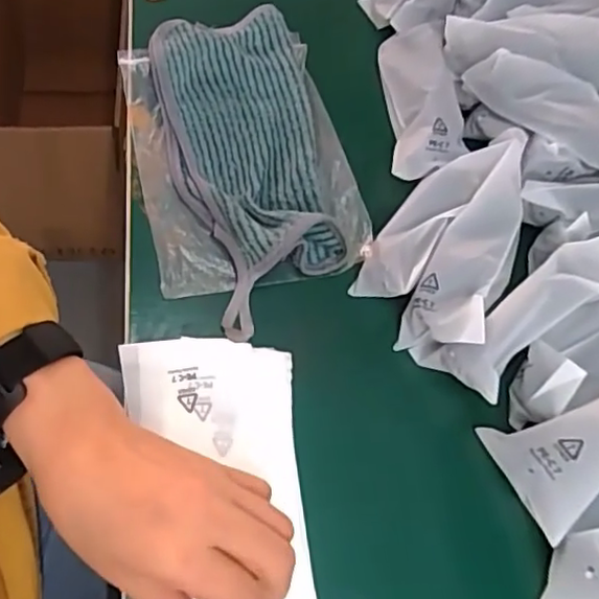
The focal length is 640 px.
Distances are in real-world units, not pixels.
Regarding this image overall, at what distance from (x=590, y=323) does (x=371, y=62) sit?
0.807 ft

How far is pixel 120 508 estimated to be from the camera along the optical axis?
28.3 centimetres

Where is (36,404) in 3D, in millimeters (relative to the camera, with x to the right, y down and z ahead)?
(-130, 50, 298)

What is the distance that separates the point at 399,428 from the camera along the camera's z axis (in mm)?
432

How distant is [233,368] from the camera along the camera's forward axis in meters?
0.384

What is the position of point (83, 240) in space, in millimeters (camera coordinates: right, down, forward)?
(-405, -109, 1116)

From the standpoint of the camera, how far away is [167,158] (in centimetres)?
43.5

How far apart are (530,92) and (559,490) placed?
250 mm

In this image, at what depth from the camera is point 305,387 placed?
42.9cm

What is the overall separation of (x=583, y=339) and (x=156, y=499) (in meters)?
0.272

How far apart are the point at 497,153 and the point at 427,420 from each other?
0.596 feet

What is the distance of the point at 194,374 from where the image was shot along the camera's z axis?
14.73 inches

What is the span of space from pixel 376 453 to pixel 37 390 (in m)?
0.221

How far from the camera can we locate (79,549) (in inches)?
11.60

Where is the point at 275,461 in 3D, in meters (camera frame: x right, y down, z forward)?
(-0.019, 0.089, 0.377)

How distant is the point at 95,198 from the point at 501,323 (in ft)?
2.554

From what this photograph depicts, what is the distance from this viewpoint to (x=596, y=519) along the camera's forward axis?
15.32 inches

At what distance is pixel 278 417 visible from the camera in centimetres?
38.8
